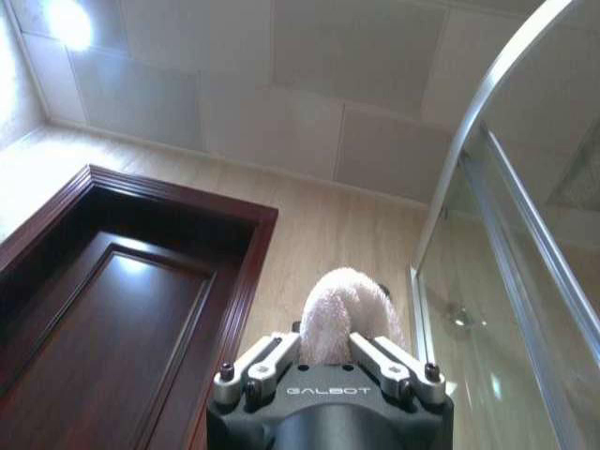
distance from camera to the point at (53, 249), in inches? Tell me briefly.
The point at (53, 249) sits 42.8 inches from the camera.

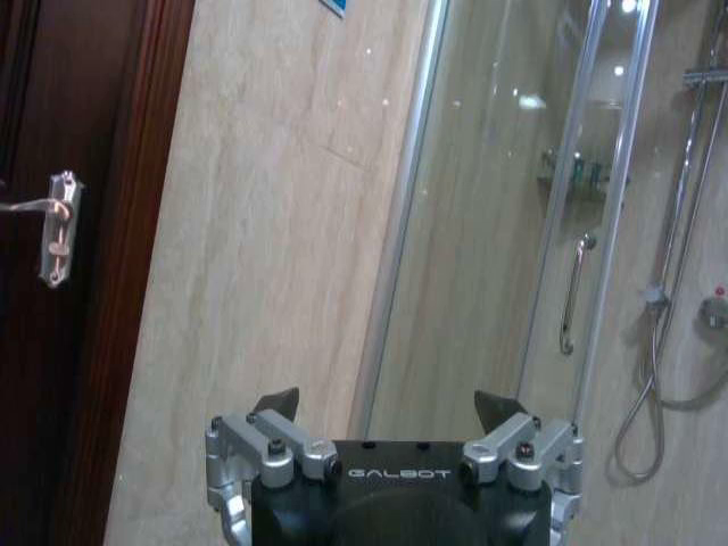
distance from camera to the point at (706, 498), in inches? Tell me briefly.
The point at (706, 498) sits 41.3 inches from the camera.

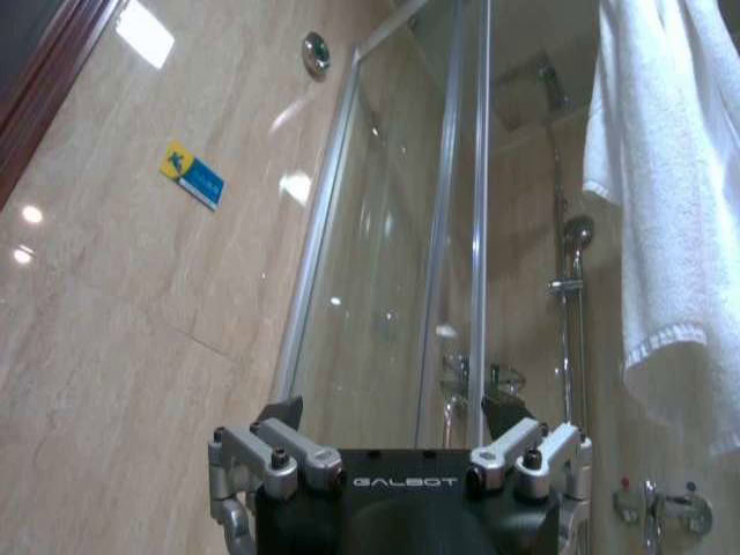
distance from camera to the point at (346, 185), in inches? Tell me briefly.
The point at (346, 185) sits 40.2 inches from the camera.

